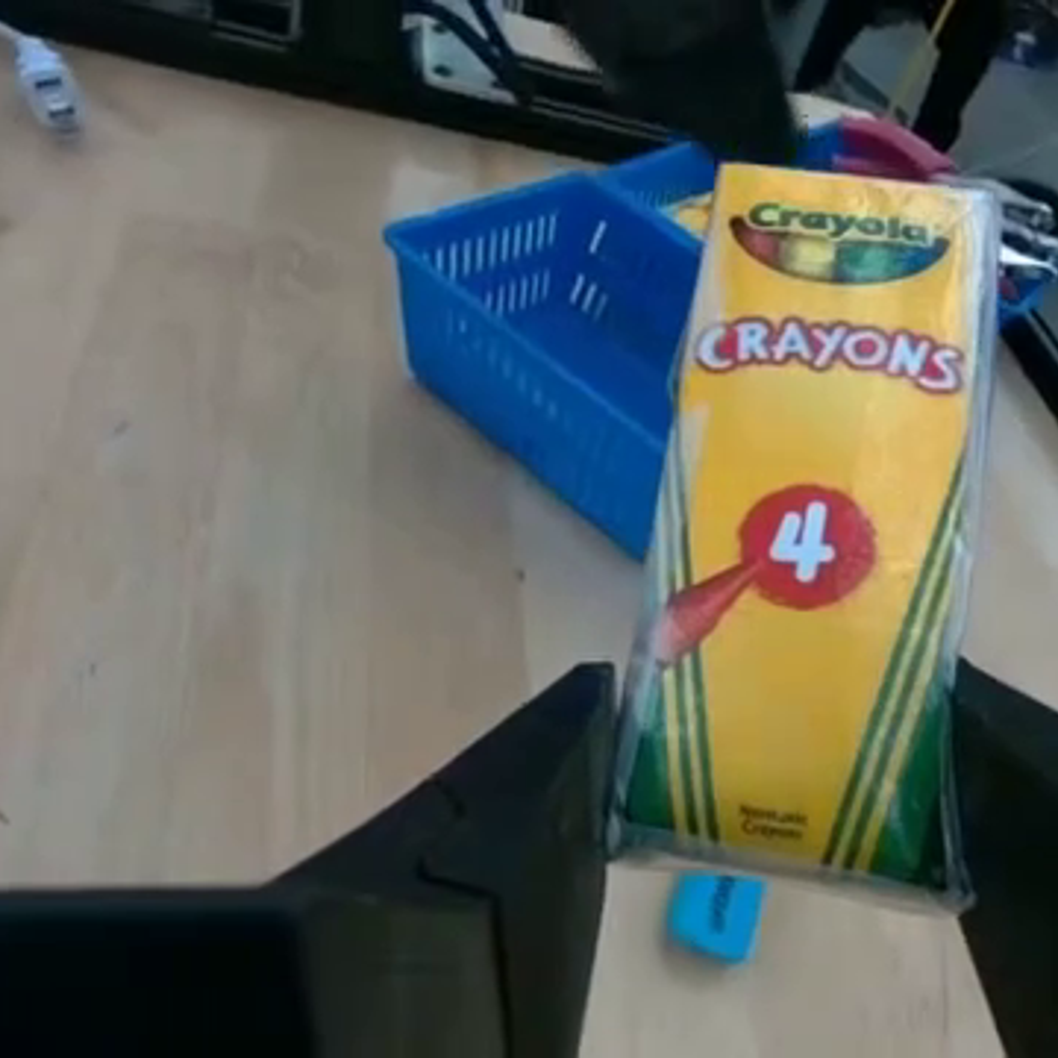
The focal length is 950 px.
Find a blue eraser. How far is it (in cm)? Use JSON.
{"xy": [715, 897], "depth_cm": 24.9}
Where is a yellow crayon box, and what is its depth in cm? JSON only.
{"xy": [780, 762], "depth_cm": 9.3}
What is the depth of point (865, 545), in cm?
10.1
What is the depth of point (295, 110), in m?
0.467
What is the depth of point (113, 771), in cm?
23.0
